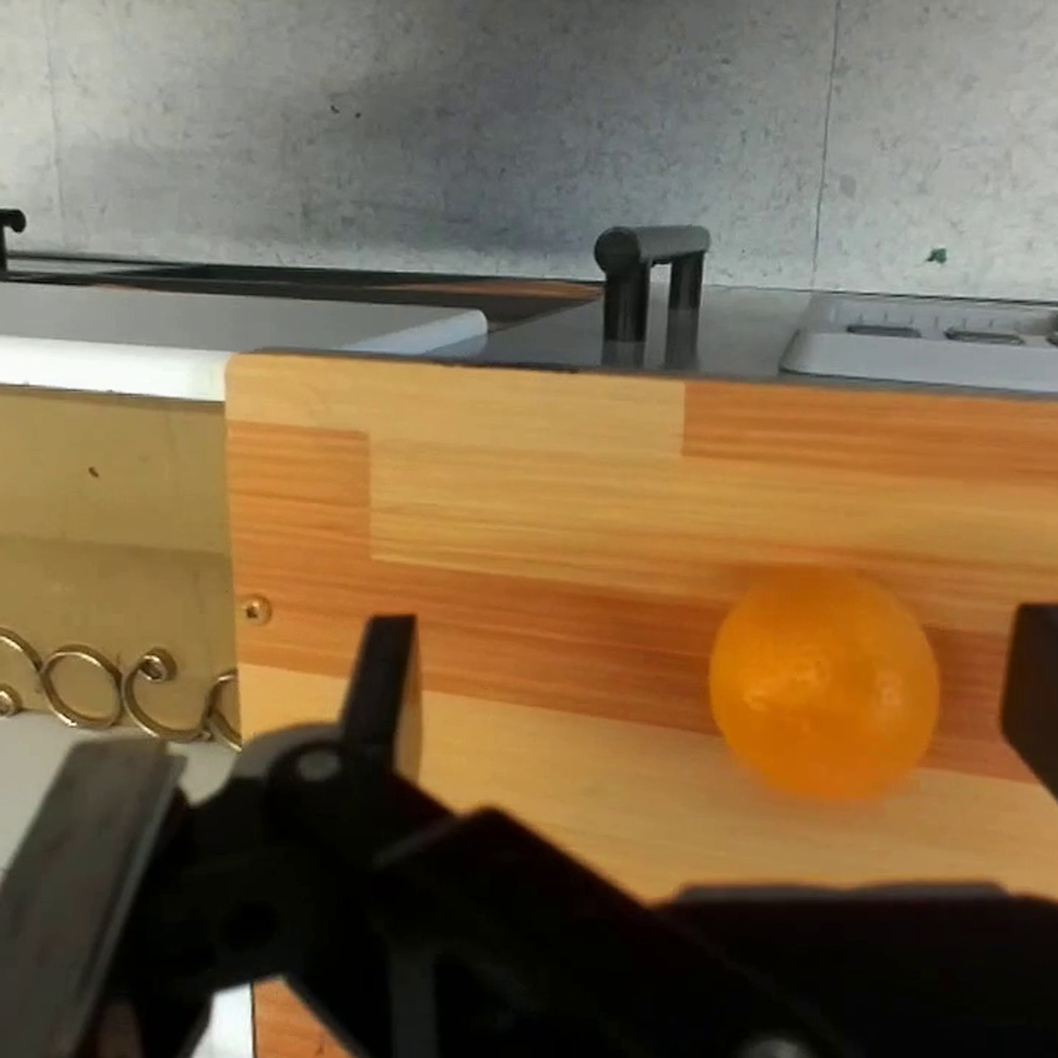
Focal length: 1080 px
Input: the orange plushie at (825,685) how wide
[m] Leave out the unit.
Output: 0.046
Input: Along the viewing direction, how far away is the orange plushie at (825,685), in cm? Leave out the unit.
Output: 20.8
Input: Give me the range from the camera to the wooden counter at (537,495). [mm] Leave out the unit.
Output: 234
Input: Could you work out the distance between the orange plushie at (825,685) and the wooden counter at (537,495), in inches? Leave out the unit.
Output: 2.8
